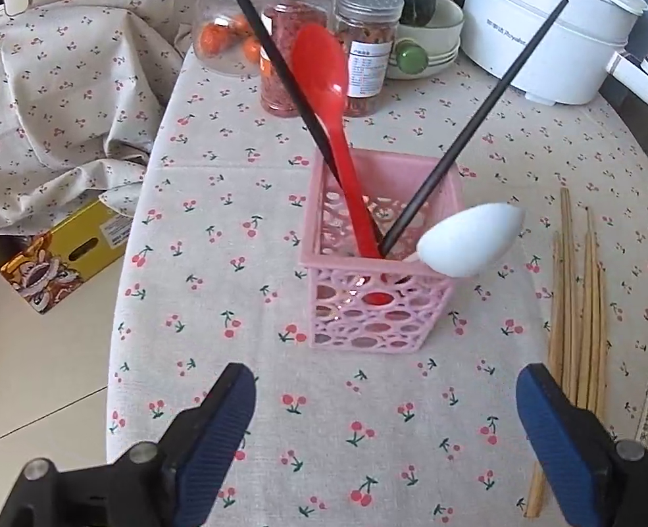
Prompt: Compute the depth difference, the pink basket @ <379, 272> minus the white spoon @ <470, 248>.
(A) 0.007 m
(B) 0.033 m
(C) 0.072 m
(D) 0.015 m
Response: (B)

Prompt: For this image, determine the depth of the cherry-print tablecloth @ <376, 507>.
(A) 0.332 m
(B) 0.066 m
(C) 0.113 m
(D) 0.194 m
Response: (D)

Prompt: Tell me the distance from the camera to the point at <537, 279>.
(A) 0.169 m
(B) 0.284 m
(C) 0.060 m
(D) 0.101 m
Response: (B)

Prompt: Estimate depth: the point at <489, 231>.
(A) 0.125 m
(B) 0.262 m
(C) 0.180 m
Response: (A)

